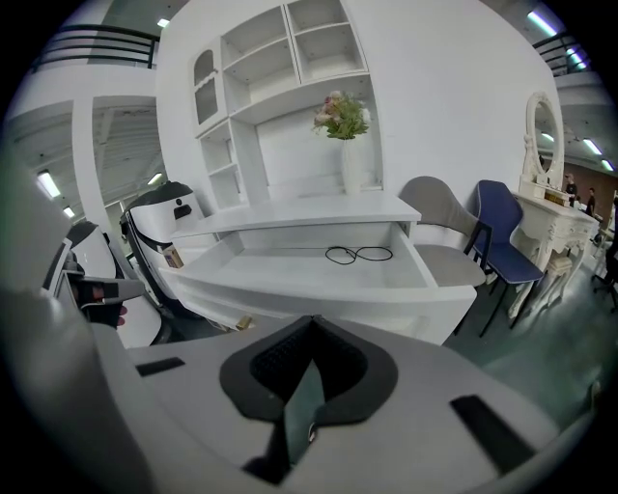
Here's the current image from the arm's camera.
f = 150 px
* **the spot at pixel x=276, y=220 depth estimate:** 14.2in
* **estimated depth of the spot at pixel x=411, y=254:** 8.9in
* **direct distance the spot at pixel x=276, y=220–the spot at pixel x=303, y=221:** 2.9in
* **the spot at pixel x=226, y=291–the spot at pixel x=182, y=245 distance:** 23.5in
* **the spot at pixel x=303, y=221 camera depth:** 13.4in
